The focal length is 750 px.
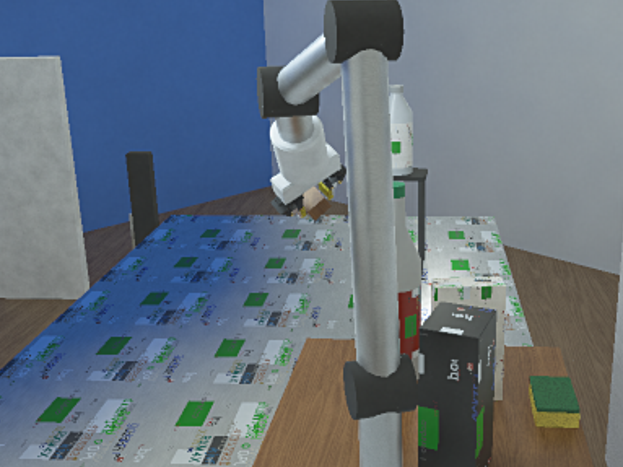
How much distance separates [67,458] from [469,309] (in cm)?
55.1

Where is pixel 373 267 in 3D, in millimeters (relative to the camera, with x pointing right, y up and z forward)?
(62, -33, 732)

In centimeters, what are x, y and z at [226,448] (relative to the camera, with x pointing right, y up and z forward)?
(-10.8, -28.0, 100.2)

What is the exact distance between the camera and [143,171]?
2361 millimetres

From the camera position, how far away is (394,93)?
58.62 inches

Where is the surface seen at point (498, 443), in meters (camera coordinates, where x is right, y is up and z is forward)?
(0.244, -0.272, 0.971)

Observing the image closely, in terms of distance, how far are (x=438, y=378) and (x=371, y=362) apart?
13.2 cm

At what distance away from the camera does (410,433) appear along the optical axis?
100.4cm

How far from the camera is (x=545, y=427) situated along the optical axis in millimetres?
999

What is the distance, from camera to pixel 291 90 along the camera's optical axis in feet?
2.69

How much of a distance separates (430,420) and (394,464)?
0.10 m

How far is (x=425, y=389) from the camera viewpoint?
0.86m

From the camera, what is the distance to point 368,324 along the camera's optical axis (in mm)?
746

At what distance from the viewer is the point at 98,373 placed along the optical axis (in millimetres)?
1215

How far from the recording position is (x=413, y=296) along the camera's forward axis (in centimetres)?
108.7
